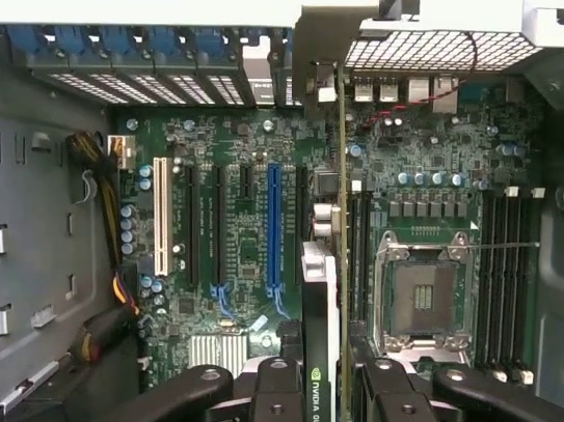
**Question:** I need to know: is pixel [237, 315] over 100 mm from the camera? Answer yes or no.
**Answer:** Yes

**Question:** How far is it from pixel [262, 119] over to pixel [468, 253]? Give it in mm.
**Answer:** 189 mm

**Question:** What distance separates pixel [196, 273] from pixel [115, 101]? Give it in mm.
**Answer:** 135 mm

